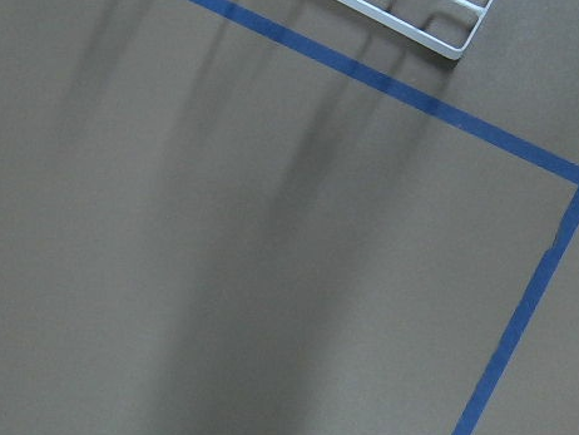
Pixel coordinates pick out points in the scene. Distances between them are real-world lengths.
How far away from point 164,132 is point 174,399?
16.2 centimetres

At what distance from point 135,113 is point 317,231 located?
0.132 meters

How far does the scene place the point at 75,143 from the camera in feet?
1.194

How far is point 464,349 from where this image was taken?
1.090 feet

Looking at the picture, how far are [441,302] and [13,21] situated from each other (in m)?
0.313

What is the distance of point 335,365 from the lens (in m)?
0.341

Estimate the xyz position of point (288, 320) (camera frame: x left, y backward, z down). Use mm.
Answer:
(0, -345, 62)

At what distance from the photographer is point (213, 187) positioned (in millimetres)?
353

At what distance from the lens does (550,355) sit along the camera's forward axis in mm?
326

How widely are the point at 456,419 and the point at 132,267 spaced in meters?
0.214

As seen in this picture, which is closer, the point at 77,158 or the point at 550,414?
the point at 550,414

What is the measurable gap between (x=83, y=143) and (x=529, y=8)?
0.909ft

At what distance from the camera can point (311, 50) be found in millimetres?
348

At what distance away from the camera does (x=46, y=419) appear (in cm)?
36.1

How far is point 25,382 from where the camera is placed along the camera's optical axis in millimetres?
363

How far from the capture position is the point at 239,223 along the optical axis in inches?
13.79

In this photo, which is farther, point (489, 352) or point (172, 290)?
point (172, 290)

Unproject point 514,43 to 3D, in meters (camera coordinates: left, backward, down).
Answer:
(-0.130, -0.333, -0.101)

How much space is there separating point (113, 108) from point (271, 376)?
0.189 m

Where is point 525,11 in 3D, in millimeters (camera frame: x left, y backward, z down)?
(-137, -333, -119)
